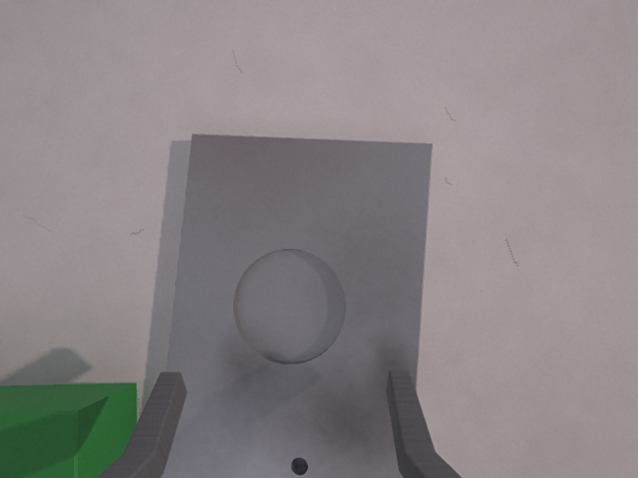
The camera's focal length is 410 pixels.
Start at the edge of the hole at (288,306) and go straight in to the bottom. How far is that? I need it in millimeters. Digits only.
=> 5
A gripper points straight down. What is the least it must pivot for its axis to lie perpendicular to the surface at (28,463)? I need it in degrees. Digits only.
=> 0
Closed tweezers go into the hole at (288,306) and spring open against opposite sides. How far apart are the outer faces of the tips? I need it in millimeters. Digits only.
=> 43
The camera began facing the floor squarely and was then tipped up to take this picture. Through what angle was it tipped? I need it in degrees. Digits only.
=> 9
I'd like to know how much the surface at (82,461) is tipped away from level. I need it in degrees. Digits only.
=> 89
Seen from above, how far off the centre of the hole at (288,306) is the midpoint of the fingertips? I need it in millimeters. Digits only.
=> 21
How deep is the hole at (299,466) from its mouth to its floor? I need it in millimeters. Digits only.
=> 6
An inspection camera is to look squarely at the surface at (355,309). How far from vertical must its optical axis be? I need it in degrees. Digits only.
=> 0
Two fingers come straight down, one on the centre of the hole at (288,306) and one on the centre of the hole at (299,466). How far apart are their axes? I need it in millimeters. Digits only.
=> 57
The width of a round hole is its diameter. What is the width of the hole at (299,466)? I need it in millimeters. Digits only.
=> 6
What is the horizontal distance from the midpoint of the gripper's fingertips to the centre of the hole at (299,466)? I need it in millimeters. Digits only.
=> 36
